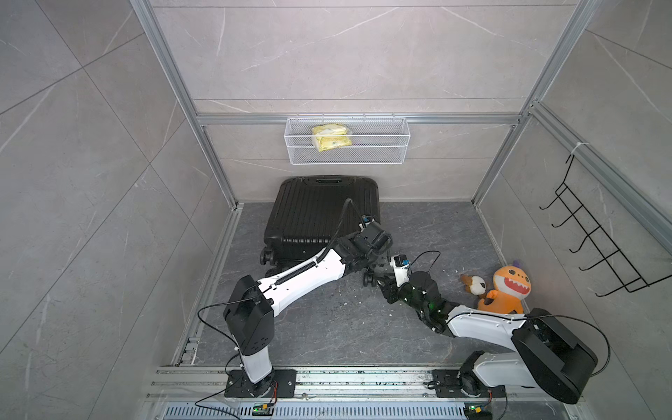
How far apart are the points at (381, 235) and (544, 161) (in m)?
0.688
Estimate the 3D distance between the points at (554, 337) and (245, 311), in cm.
58.6
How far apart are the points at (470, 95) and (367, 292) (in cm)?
78.7
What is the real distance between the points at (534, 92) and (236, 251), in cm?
124.0
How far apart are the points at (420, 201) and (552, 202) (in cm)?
51.6
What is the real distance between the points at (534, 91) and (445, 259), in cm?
65.7
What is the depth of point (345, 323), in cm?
87.1
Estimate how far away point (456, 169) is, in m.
1.116
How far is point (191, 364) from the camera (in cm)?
79.4
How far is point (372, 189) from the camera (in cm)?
98.6
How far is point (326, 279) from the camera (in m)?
0.541
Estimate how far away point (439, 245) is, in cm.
107.4
